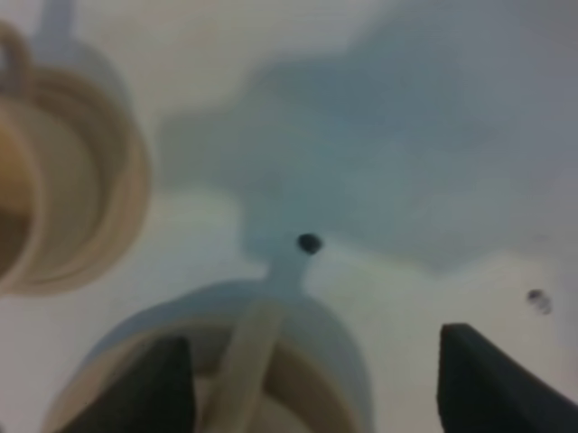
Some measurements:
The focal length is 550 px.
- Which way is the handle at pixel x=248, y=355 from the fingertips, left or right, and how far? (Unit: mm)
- Left by 14 mm
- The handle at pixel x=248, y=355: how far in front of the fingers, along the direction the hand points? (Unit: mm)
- 39 mm
